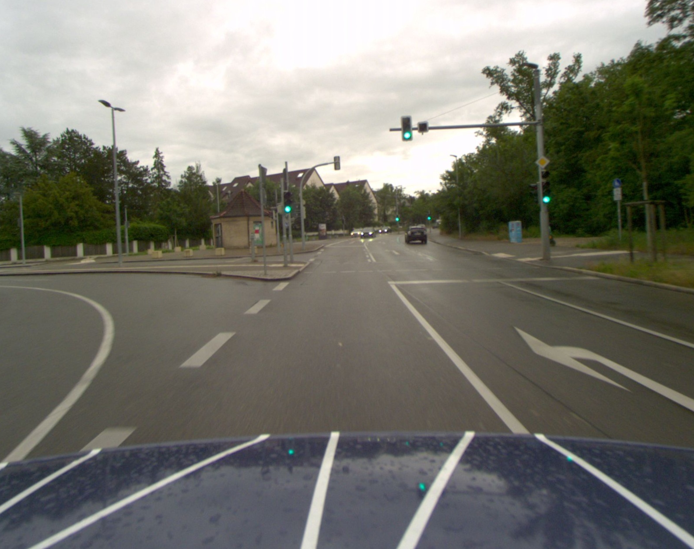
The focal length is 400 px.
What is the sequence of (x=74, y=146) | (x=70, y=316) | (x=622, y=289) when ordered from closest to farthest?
(x=70, y=316) → (x=622, y=289) → (x=74, y=146)

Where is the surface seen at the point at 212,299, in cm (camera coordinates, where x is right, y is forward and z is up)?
(-344, 1011, -61)

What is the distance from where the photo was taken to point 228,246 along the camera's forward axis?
1224 inches

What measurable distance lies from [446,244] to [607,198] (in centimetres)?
1121

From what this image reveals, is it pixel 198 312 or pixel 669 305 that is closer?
pixel 198 312

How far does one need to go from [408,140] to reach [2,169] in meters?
61.3

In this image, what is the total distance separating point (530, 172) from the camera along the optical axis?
34548 mm

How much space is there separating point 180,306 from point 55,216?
37344 mm

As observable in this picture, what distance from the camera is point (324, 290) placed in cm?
1116

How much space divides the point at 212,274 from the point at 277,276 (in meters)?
3.04

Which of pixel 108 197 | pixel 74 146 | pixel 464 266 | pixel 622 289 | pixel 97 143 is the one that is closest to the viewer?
pixel 622 289

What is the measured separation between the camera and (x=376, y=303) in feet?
29.4

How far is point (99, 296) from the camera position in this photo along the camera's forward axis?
11.0 meters

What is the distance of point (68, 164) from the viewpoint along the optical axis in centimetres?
5421

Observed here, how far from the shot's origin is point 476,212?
116 ft

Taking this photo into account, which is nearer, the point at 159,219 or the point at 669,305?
the point at 669,305

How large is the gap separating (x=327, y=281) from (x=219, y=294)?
12.1 feet

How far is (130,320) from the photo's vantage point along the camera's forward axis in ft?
25.9

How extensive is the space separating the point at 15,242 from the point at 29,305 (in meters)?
38.3

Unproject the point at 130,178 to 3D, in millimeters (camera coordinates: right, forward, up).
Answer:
(-29783, 52750, 13174)

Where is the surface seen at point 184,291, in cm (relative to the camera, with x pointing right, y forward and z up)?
(-474, 1151, -46)

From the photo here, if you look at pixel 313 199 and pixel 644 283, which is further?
pixel 313 199

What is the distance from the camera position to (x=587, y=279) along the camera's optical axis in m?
12.1
